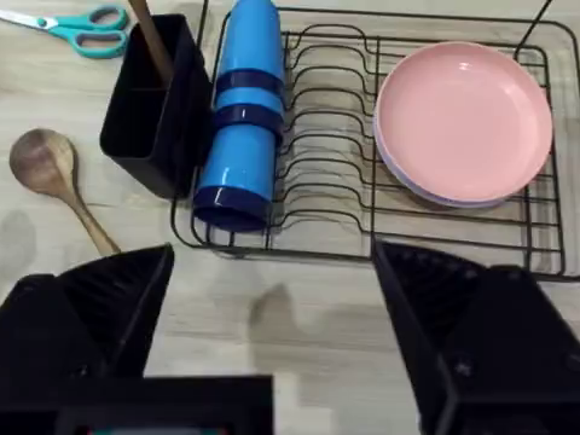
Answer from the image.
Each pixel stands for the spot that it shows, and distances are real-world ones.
Straight-line distance, point <352, 21> to point <335, 256>? -> 30.5 centimeters
depth of point <353, 264> -> 48.0 centimeters
how far away is point <572, 279> from the camera in this shot -> 41.4 centimeters
How far back from the lens is point <359, 163>? -> 50.9 centimeters
what depth is point <352, 21> at -> 55.8 centimeters
For this image, determine the depth of point <552, 230>. -> 49.1 centimeters
Give me the depth of point <335, 256>. -> 46.5 centimeters
